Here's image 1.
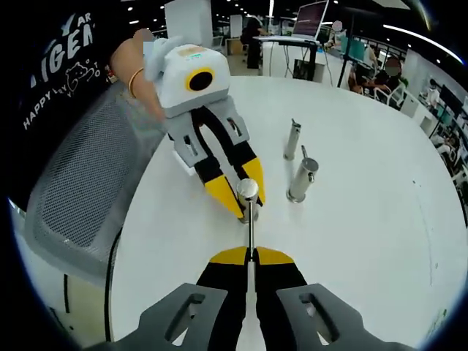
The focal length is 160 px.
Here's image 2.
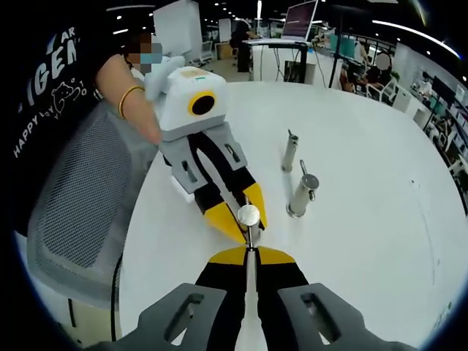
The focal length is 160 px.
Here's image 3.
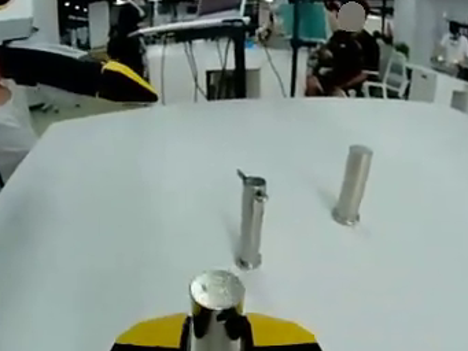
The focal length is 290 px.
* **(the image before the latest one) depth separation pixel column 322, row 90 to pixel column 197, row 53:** 2194 millimetres
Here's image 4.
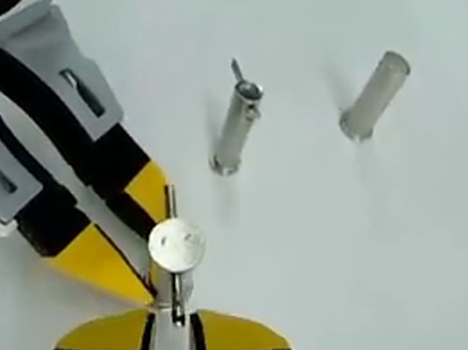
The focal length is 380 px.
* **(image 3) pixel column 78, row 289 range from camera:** 160 millimetres
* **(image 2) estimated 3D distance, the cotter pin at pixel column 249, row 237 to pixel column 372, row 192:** 238 millimetres
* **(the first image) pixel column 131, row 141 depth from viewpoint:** 270 millimetres
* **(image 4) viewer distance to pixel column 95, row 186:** 158 millimetres
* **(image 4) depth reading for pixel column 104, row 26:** 264 millimetres
